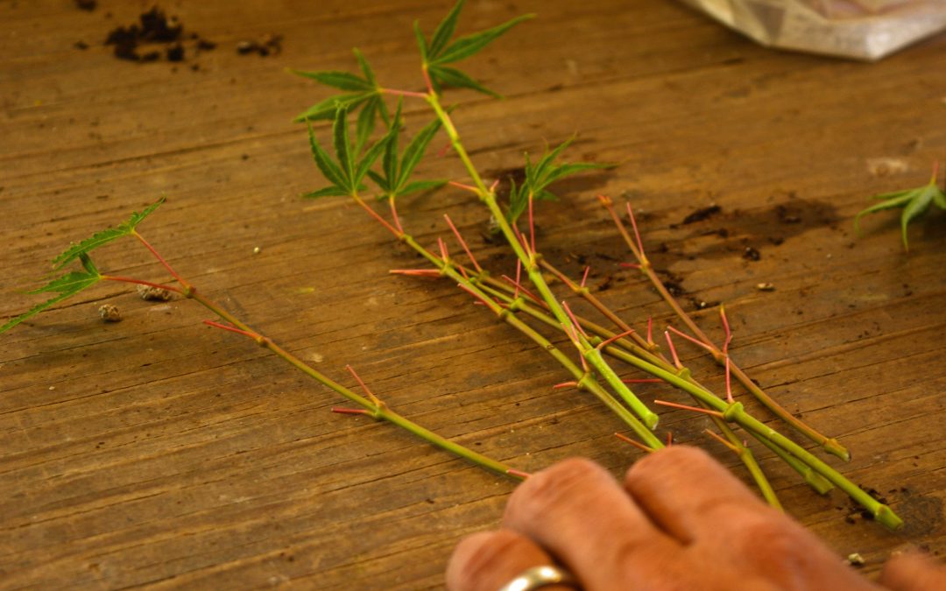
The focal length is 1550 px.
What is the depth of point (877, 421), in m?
0.347
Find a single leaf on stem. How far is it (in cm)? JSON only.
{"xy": [104, 236], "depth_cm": 35.1}
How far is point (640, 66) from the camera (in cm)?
49.1
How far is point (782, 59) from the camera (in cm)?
49.9
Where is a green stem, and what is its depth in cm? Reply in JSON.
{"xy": [330, 383], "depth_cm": 34.7}
